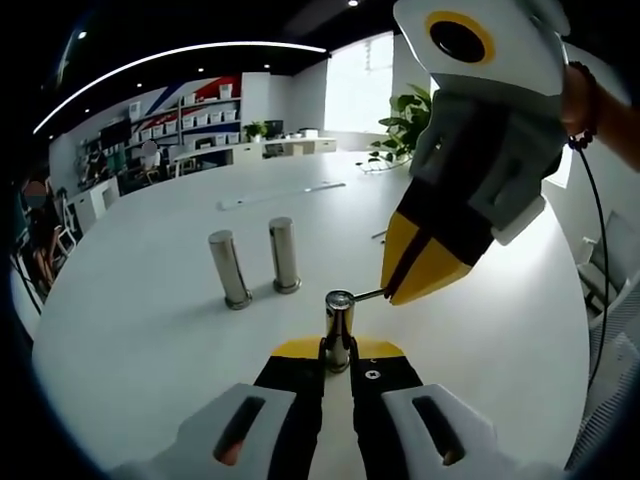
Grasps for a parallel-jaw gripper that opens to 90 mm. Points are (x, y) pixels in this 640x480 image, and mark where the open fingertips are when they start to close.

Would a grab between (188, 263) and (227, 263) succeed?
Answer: No

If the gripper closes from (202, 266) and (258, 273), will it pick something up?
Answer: Yes

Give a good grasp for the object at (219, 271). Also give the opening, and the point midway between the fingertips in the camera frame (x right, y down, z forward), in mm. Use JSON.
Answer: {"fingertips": [[205, 265], [256, 272]], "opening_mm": 51, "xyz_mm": [-83, 20, 154]}

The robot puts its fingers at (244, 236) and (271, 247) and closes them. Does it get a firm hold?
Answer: No

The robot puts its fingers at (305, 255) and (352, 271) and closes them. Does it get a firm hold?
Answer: No

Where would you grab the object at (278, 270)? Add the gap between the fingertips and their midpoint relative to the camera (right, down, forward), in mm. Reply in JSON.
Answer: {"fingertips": [[259, 257], [308, 252]], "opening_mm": 41, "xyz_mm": [-41, 9, 175]}

